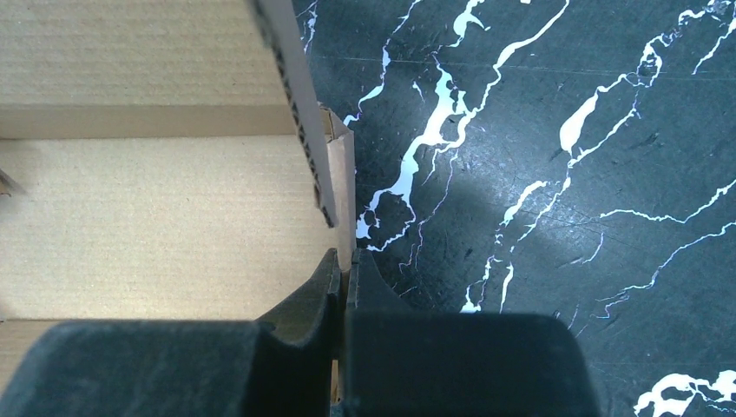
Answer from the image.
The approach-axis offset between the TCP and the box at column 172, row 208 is 34 millimeters.
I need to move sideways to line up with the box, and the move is 85 millimeters to the left.
